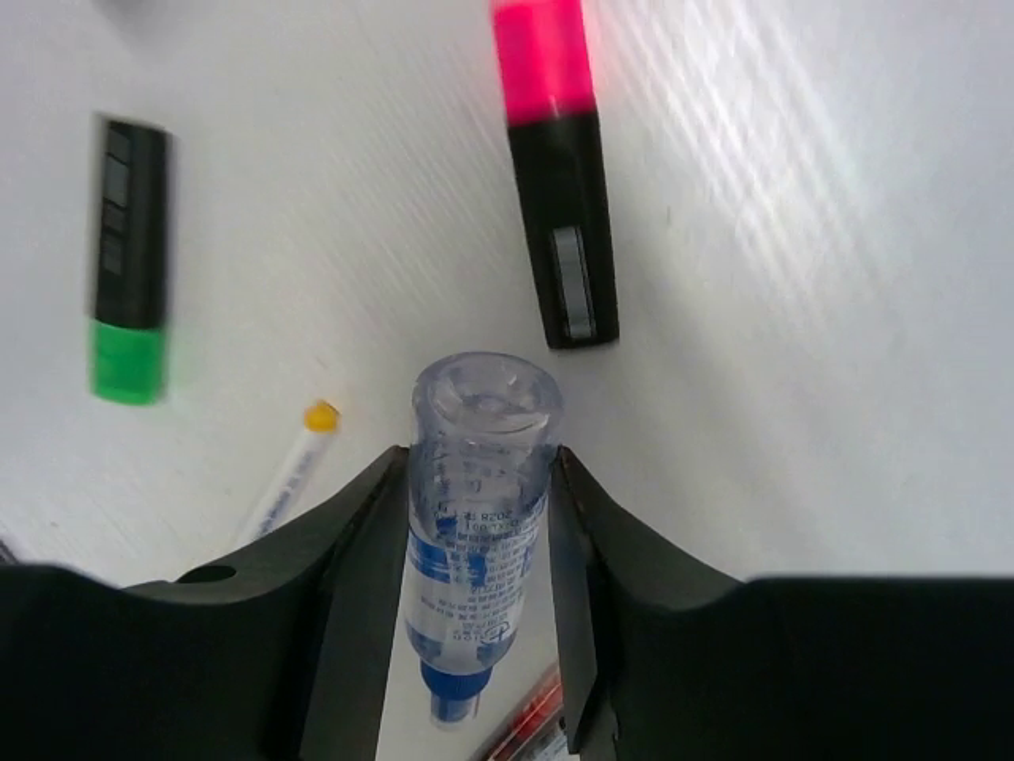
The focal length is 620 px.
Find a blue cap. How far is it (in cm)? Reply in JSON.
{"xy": [455, 693], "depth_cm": 17.9}
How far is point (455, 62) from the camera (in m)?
0.194
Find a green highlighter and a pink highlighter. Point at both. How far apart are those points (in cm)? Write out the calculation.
Green highlighter: pixel (132, 246), depth ≈ 22.2 cm
Pink highlighter: pixel (555, 135), depth ≈ 18.0 cm
Offset in the image plane ≈ 15.1 cm
Depth offset = 22.2 − 18.0 = 4.2 cm
Straight-line distance = √(offset in the image plane² + depth offset²) = √(15.1² + 4.2²) = 15.7 cm
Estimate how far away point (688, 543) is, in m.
0.228
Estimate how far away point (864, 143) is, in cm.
17.9
